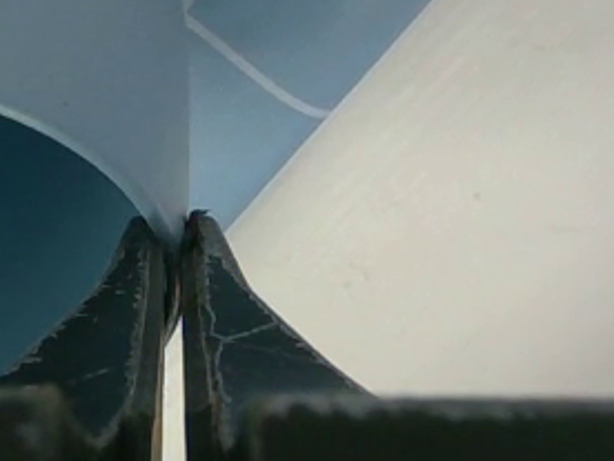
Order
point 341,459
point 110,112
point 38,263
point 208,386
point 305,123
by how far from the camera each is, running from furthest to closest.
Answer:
1. point 305,123
2. point 38,263
3. point 110,112
4. point 208,386
5. point 341,459

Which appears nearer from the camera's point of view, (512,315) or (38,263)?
(38,263)

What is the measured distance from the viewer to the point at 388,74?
0.798 ft

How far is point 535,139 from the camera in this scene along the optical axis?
262 mm

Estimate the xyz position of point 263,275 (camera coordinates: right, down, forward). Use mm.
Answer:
(-15, 14, 296)

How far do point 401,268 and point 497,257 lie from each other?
3.1 centimetres

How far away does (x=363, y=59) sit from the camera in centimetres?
22.8

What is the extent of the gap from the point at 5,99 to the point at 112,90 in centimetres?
2.0

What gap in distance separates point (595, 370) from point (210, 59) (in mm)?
192

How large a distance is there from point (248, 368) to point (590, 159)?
206 mm

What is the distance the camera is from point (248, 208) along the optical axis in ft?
0.903

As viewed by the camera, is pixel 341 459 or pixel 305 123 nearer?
pixel 341 459

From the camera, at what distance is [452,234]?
0.940ft

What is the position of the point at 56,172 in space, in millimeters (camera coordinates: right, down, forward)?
(-57, -13, 194)

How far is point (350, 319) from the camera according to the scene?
312 millimetres

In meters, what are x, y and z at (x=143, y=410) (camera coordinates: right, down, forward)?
(-0.014, 0.015, 0.073)

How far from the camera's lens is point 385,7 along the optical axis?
21.8 centimetres

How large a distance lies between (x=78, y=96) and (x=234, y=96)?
0.117 m

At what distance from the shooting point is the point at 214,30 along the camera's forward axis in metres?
0.224

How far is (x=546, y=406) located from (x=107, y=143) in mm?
94

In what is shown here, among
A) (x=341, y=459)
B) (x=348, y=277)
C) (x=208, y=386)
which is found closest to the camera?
(x=341, y=459)

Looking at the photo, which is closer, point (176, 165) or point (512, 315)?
point (176, 165)

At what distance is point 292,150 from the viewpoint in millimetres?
249
